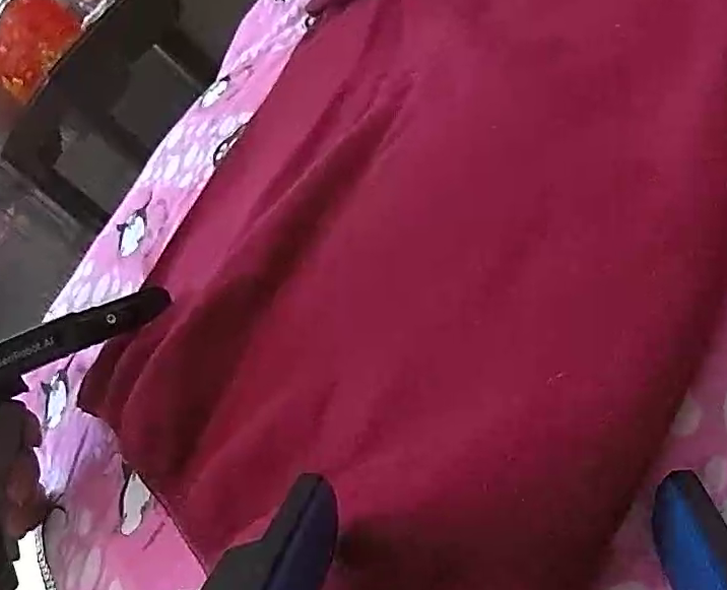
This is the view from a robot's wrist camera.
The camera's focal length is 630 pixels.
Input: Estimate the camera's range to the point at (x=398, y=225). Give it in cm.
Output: around 21.0 cm
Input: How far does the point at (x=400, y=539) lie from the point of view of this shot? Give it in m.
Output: around 0.130 m
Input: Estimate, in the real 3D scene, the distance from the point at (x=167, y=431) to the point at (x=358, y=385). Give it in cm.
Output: around 10.7 cm
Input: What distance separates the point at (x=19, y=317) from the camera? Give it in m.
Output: around 2.276 m
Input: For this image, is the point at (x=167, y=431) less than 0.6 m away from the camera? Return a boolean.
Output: true
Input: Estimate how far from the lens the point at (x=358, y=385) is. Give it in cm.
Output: around 18.3 cm
